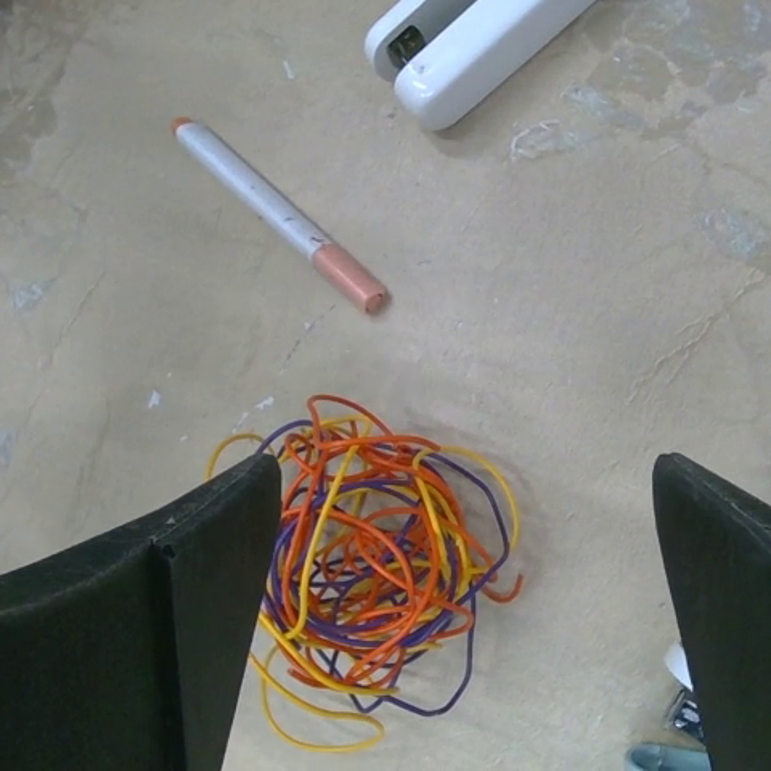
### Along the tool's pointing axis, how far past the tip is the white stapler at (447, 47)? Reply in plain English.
The gripper's remaining advance to be level with the white stapler at (447, 47) is 0.166 m.

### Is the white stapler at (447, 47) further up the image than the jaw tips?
Yes.

